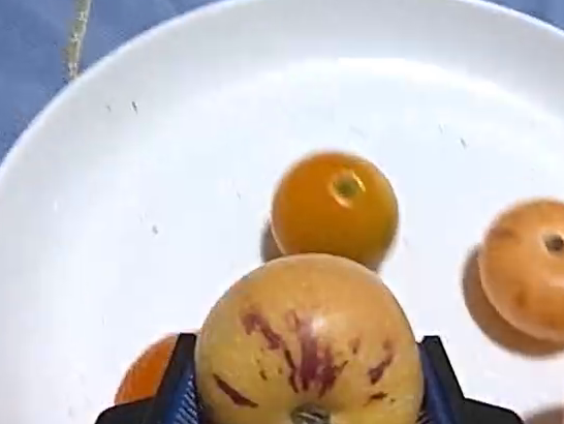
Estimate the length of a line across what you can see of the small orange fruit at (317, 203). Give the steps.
True size ≈ 3.4 cm
Edges: (274, 197), (396, 216)
Apparent size = √((396 − 274)² + (216 − 197)²) = 123 px
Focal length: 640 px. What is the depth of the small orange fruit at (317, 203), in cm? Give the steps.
Distance from the camera = focal length × true size ÷ apparent size = 640 × 3.4 ÷ 123 = 17.7 cm
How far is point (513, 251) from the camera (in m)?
0.174
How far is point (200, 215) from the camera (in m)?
0.205
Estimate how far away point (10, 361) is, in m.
0.154
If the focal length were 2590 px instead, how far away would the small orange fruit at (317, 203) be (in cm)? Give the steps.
Distance from the camera = focal length × true size ÷ apparent size = 2590 × 3.4 ÷ 123 = 71.6 cm
